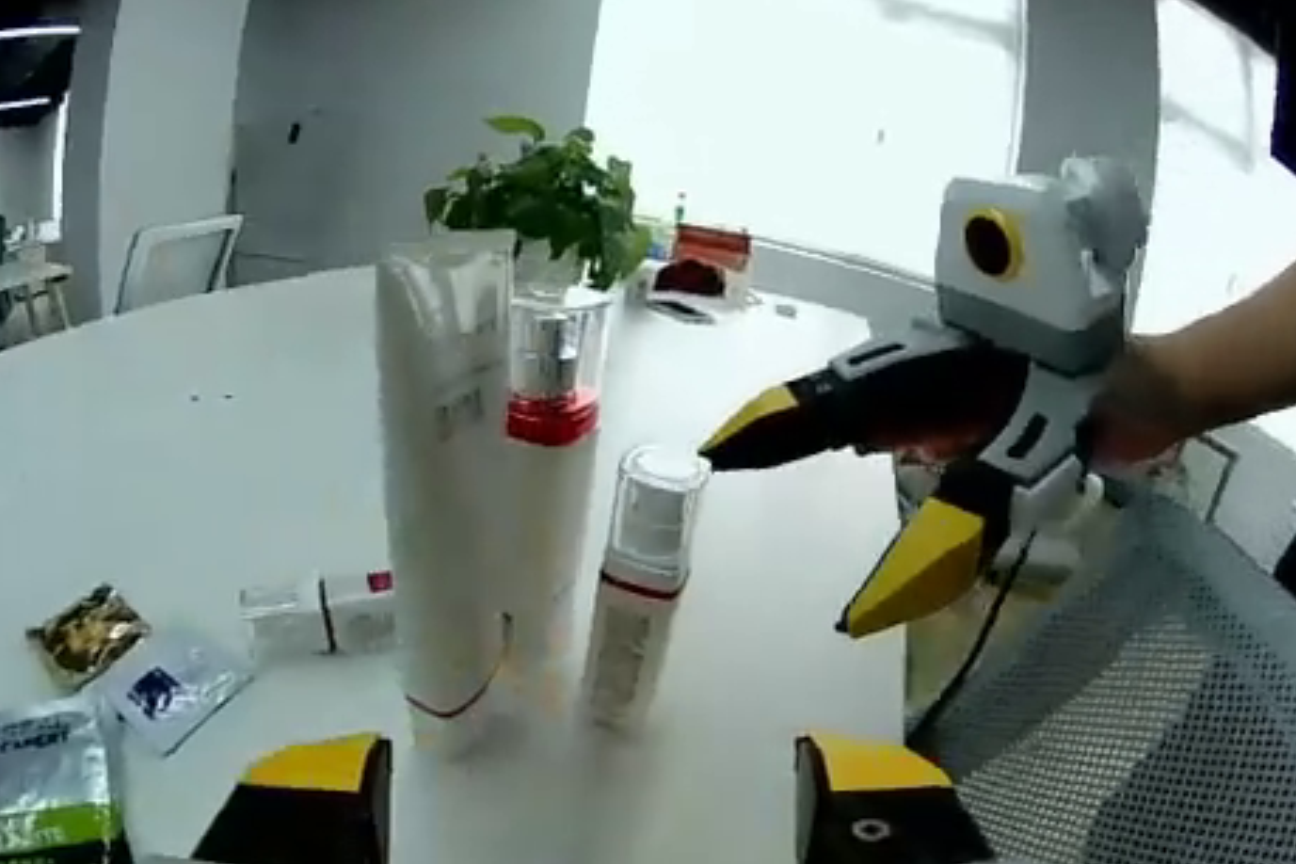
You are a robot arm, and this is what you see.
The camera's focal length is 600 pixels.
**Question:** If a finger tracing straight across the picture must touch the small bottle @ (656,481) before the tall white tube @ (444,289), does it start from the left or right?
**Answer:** right

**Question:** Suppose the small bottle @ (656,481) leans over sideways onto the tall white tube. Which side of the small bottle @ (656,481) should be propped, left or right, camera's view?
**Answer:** left

